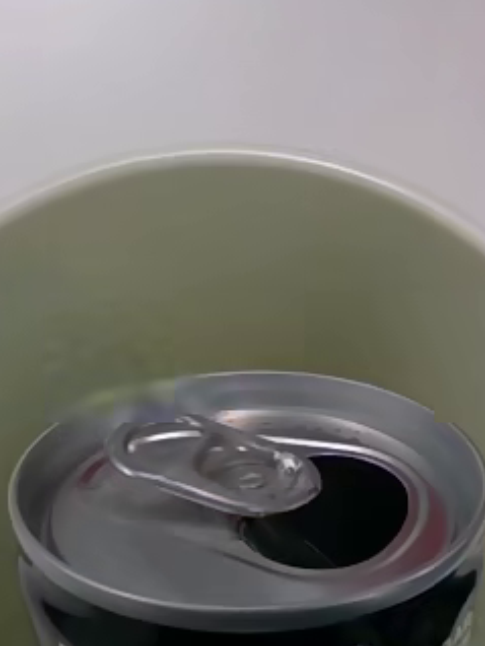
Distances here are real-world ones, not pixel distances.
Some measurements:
Question: Please estimate how far the spot at pixel 147,252 lies from the spot at pixel 120,171.
Answer: They're about 35 millimetres apart.

Question: What is the direct line distance between the spot at pixel 230,303 and the spot at pixel 479,196?
Answer: About 266 millimetres, straight-line.

Question: Compute the depth of the spot at pixel 368,265 in camera coordinates.
Answer: Roughly 245 millimetres.

Question: is the spot at pixel 153,76 closer than 650 millimetres to the camera
(Y/N)
Answer: Y

Question: Depth to the spot at pixel 230,303, please.
Answer: I'd say 279 millimetres.

